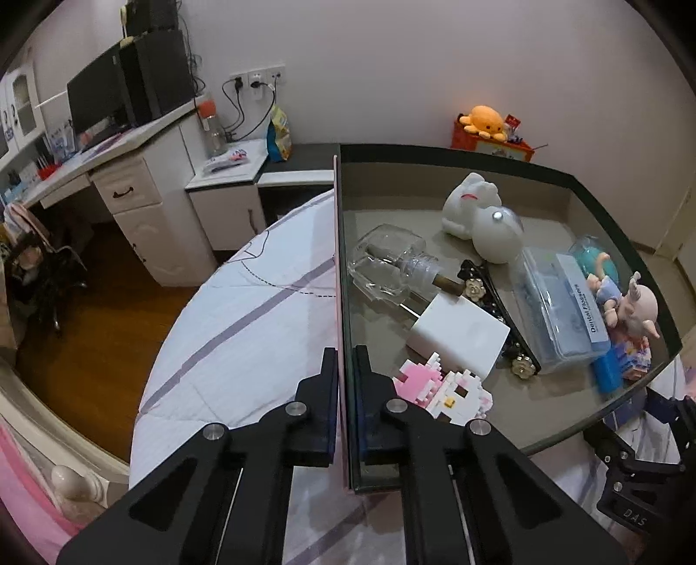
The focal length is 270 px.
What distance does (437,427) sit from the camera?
0.066m

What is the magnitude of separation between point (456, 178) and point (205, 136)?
1.123 metres

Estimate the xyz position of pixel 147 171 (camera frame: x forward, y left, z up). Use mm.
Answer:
(634, 623, 367)

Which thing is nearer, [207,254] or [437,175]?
[437,175]

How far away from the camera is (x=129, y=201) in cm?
70.3

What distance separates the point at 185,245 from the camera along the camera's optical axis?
0.913m

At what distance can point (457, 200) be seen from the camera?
0.184 m

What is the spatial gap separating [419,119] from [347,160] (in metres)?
1.050

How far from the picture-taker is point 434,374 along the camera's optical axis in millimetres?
120

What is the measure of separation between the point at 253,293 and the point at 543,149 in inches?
61.21

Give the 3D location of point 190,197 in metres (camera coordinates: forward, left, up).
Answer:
(0.885, 0.589, 0.348)

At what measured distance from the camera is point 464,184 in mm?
182

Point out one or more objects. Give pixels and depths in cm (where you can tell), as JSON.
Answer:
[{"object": "white charger", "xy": [459, 337], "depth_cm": 12.9}, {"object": "monitor", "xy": [94, 102]}, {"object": "small cabinet", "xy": [226, 191], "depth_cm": 87.8}, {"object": "glass bottle", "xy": [387, 265]}]

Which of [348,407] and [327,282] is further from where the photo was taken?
[327,282]

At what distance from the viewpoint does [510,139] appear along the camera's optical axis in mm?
879

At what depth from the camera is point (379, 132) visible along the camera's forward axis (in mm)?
1049

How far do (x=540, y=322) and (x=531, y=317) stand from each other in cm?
1.5

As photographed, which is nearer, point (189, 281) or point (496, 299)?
point (496, 299)
